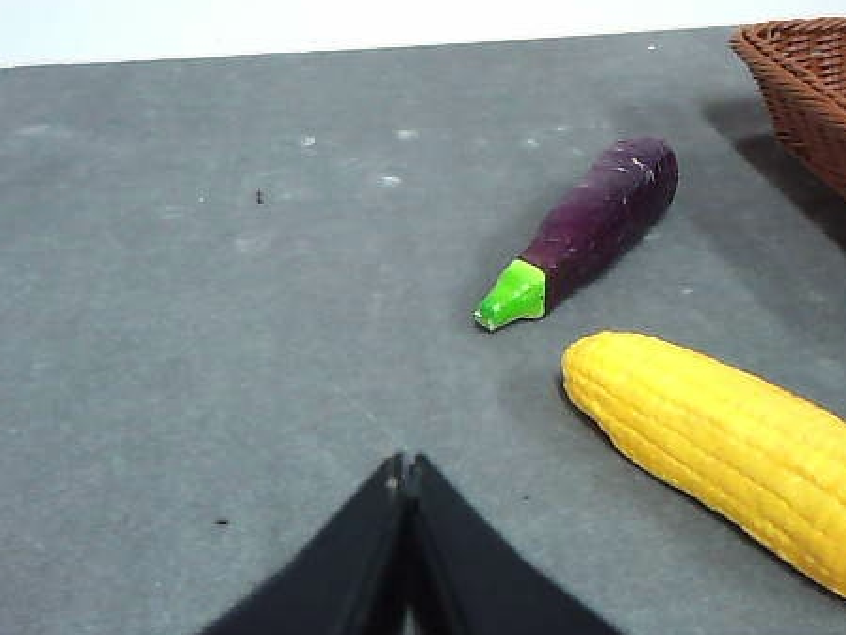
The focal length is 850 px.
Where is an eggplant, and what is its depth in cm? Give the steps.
Location: (624, 195)
Opposite edges: (549, 211), (605, 267)
Apparent size = sqrt((605 - 549)^2 + (267 - 211)^2) = 79 px
Real size: about 3.6 cm
Depth = focal length * real size / apparent size = 850 * 3.6 / 79 = 38.7 cm
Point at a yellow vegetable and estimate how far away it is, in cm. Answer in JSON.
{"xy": [841, 502], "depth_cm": 23.2}
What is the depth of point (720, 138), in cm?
54.1
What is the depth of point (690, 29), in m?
0.74
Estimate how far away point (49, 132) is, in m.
0.57
